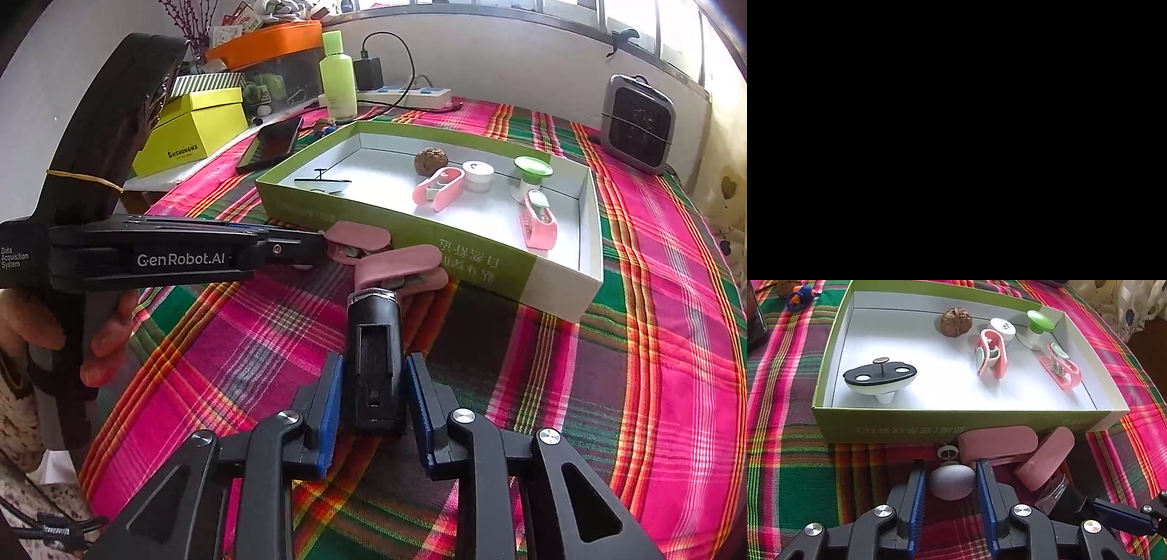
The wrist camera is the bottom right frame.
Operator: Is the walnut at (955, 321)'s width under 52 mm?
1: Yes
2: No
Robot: 1
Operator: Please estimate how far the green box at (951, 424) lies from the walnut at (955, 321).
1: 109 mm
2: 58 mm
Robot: 1
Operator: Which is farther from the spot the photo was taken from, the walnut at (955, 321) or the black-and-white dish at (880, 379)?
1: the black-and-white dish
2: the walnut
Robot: 2
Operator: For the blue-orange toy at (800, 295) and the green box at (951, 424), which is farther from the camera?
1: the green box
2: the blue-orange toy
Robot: 2
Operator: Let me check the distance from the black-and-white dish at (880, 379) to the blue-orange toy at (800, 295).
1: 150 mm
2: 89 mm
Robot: 1
